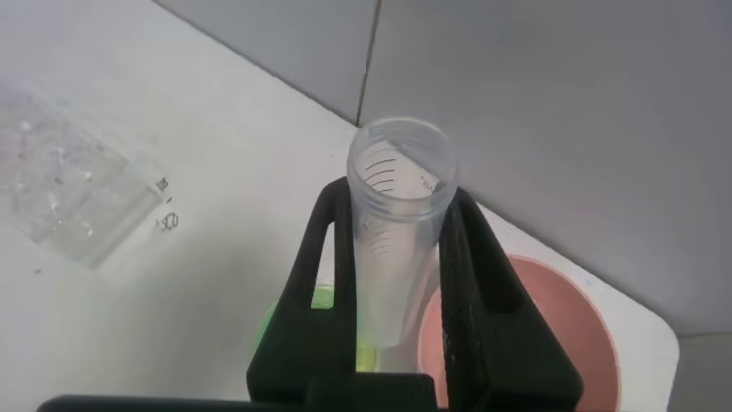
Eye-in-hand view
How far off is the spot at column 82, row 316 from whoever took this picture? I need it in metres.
Depth: 0.304 metres.

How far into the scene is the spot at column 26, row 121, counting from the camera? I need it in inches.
Maybe 14.2 inches.

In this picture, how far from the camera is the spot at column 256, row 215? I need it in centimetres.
35.5 centimetres, roughly.

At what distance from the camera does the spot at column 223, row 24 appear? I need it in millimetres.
Its depth is about 403 millimetres.

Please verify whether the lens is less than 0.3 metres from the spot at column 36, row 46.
no

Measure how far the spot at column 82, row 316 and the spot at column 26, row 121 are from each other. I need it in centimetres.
Around 20.7 centimetres, point to point.

